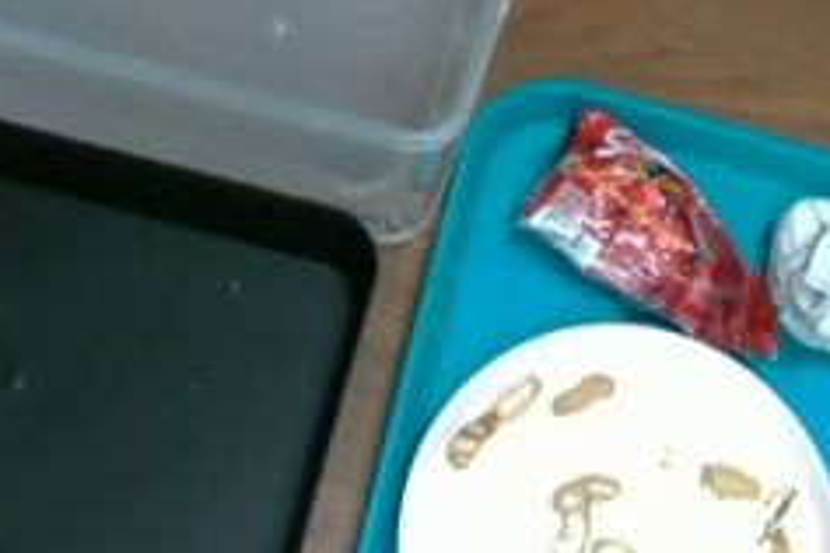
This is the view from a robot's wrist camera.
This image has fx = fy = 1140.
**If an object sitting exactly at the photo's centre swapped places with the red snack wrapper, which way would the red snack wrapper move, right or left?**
left

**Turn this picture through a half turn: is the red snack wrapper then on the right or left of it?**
left

